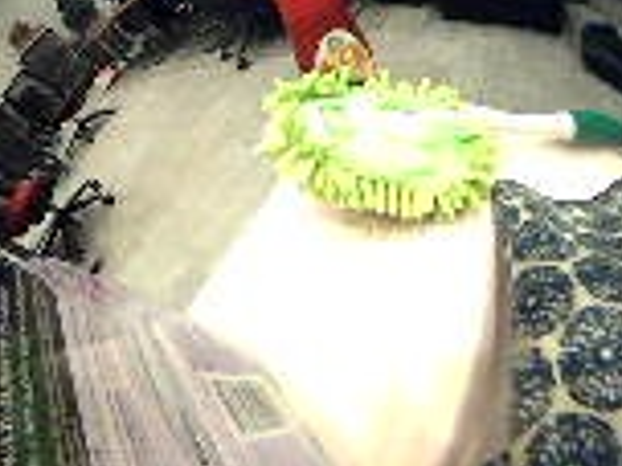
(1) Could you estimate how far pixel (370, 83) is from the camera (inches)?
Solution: about 11.2 in
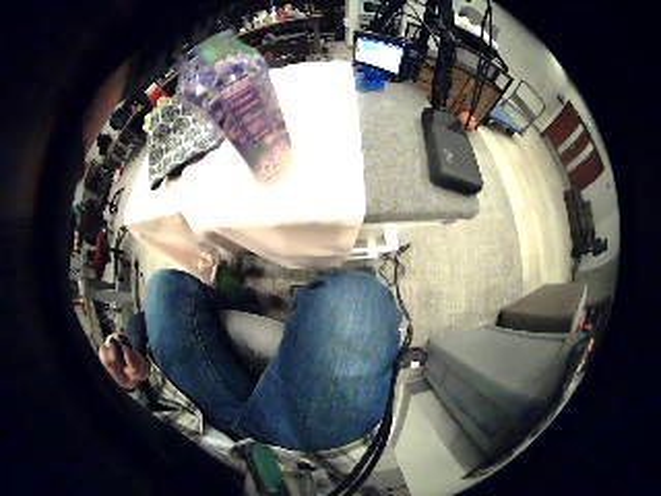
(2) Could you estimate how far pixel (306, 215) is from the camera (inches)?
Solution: about 6.4 in
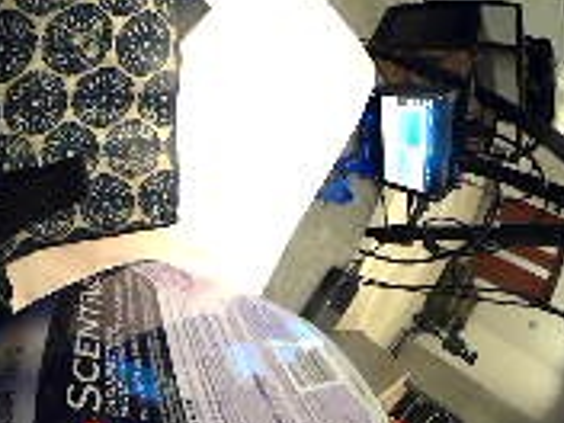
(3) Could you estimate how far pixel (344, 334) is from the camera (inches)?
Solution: about 66.4 in
